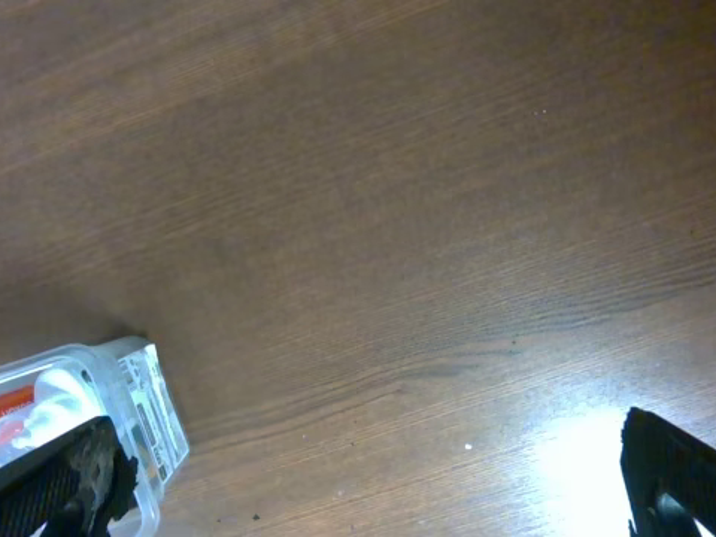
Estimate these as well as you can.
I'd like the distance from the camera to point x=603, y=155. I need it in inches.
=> Maybe 14.8 inches.
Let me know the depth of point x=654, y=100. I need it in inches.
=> It's roughly 14.6 inches from the lens.
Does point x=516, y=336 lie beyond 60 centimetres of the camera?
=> no
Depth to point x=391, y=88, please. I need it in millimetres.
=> 375 millimetres.
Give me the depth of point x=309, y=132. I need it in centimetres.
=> 37.7 centimetres or so.
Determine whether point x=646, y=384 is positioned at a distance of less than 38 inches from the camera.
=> yes
